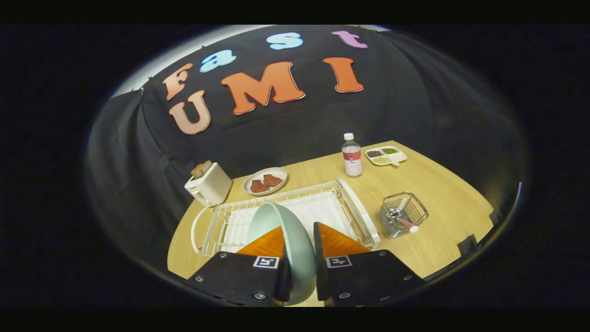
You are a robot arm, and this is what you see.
<question>Estimate depth: the plate near <297, 246>.</question>
<answer>10.5 centimeters.</answer>
<question>Tell me how far into the scene the wooden tray sits, measured from the camera.</question>
<answer>Can't see any wooden tray.</answer>
<question>Give a pixel on a cream toaster, and its distance along the optical axis in cm.</question>
<answer><208, 184>, 57.9 centimeters</answer>
<question>At which pixel can you see the divided tray, and how far away, in cm?</question>
<answer><386, 155>, 50.4 centimeters</answer>
<question>How far does the spot at <295, 80> lie from the point of view of this shot?</question>
<answer>51.6 centimeters.</answer>
